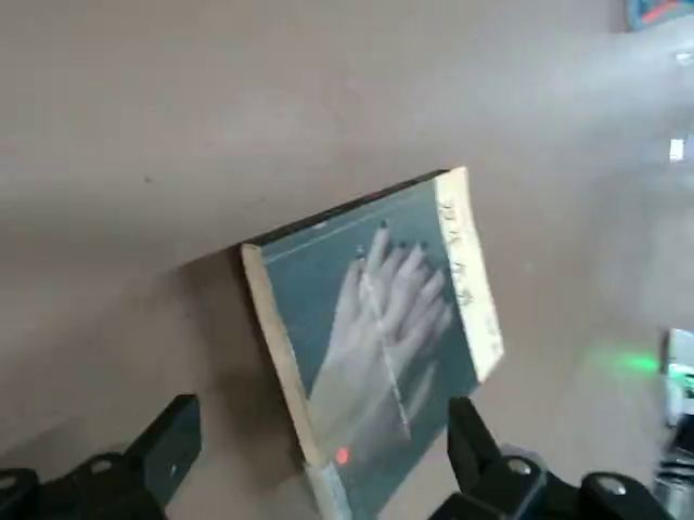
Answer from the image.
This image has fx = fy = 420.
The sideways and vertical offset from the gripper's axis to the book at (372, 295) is 20 mm to the right and 24 mm up.
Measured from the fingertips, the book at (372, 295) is 89 mm away.
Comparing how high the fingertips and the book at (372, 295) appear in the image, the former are lower.
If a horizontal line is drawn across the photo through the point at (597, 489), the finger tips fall above it.
